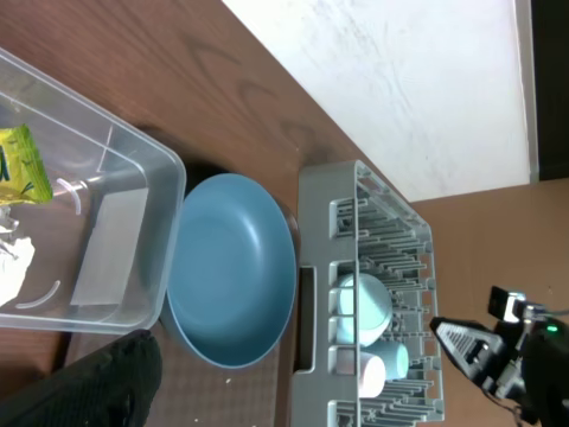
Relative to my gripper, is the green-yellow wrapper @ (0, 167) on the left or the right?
left

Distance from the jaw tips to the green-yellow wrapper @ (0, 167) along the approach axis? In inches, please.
5.8 inches

